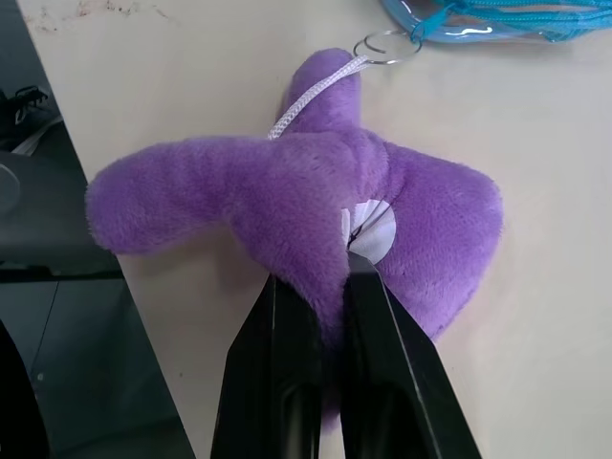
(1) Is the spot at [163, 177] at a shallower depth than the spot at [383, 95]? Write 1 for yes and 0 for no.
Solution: 1
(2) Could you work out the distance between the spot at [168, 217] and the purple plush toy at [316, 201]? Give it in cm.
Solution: 3.2 cm.
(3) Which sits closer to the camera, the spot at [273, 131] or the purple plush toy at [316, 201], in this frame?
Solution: The purple plush toy at [316, 201].
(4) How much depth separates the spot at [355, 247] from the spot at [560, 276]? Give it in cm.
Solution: 3.4 cm.
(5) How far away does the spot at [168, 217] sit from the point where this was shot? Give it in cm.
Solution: 8.1 cm.
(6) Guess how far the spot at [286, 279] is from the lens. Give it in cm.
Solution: 7.0 cm.
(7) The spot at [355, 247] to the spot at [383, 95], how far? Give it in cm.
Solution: 8.1 cm.
